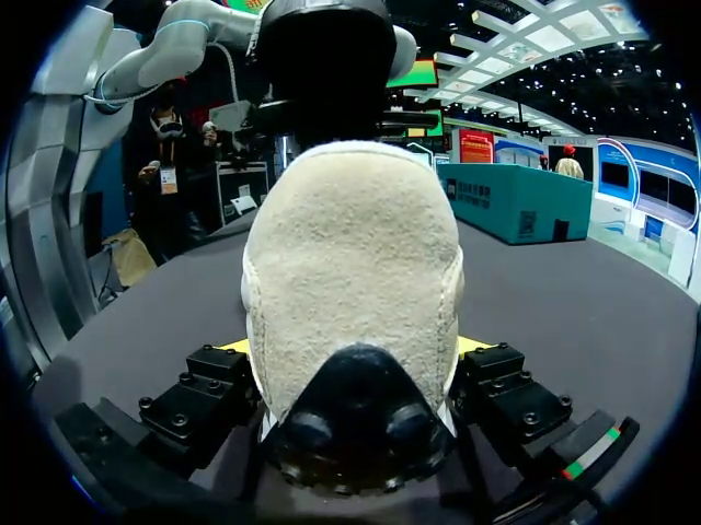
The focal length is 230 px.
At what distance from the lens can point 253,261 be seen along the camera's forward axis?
0.202 ft

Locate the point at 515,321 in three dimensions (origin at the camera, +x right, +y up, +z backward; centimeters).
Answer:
(13.9, -6.1, -16.1)

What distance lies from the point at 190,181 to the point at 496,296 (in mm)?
1605

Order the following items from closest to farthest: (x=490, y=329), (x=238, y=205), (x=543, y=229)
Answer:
(x=490, y=329), (x=543, y=229), (x=238, y=205)

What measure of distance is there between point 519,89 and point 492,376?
779.1 cm

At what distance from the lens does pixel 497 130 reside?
18.987 feet

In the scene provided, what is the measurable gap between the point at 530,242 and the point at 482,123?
7.835 metres

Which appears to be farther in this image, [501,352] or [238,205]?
[238,205]

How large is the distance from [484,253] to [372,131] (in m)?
0.273

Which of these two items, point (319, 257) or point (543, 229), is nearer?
point (319, 257)

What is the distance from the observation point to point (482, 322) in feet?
0.554

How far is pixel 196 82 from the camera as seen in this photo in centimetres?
293.5

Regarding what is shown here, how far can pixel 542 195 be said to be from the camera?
311 mm

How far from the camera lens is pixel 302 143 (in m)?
0.137

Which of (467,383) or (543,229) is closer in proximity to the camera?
(467,383)

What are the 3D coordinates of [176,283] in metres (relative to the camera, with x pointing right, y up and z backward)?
(-0.243, -0.044, -0.247)

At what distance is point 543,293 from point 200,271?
44.2cm

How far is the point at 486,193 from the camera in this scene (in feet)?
1.327

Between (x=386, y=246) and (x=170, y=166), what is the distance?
4.546 feet

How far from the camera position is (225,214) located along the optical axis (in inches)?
71.20

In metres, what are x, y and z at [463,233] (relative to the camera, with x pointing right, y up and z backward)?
(0.210, 0.035, -0.416)

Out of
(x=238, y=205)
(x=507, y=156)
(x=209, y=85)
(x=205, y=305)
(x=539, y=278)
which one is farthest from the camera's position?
(x=507, y=156)

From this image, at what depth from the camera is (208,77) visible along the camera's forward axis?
298.5cm
